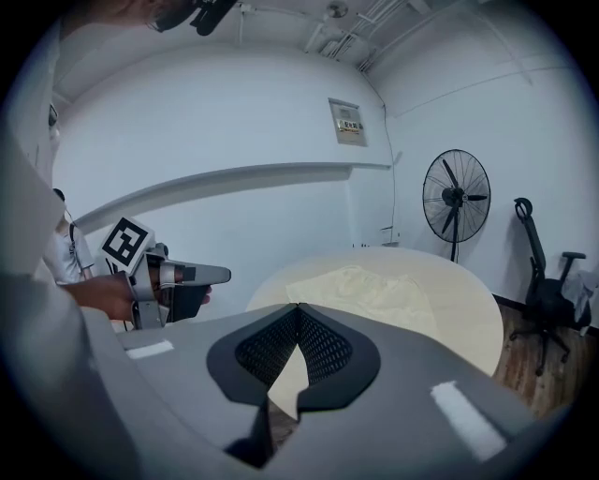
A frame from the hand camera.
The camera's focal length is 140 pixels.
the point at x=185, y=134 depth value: 0.759 m.
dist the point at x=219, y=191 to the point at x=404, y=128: 2.107 m.
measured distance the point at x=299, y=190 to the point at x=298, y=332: 1.284 m.
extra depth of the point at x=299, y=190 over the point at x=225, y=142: 0.405 m.
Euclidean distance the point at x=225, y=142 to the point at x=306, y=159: 0.666 m.
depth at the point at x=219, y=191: 1.042 m.
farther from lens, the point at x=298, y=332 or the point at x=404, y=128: The point at x=404, y=128.
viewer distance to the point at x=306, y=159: 1.111 m.
